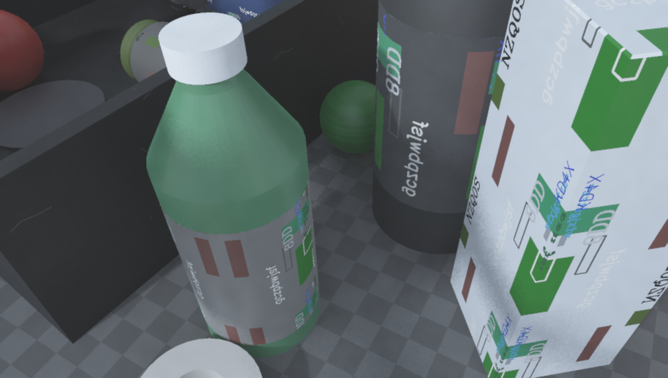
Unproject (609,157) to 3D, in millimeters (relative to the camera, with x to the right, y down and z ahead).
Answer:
(87, -10, 160)

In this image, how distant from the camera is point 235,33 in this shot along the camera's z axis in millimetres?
183

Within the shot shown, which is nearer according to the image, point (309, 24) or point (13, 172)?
point (13, 172)

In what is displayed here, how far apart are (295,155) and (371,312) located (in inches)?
5.26

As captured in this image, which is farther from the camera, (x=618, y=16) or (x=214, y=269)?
(x=214, y=269)

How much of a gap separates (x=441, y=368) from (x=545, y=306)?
0.082 meters

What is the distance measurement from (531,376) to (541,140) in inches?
5.85

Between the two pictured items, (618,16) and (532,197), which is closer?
(618,16)

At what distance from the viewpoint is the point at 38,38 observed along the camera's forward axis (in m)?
0.473

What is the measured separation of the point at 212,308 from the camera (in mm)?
259

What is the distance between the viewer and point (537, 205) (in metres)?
0.194

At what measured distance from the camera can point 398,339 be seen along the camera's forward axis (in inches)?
11.51

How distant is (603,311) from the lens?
23.2cm

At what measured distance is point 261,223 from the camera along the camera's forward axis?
212 mm

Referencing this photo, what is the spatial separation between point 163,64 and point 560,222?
0.344 metres

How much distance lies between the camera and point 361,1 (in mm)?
397

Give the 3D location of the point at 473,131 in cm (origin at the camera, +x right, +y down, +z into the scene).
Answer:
(7.2, -3.0, 26.3)
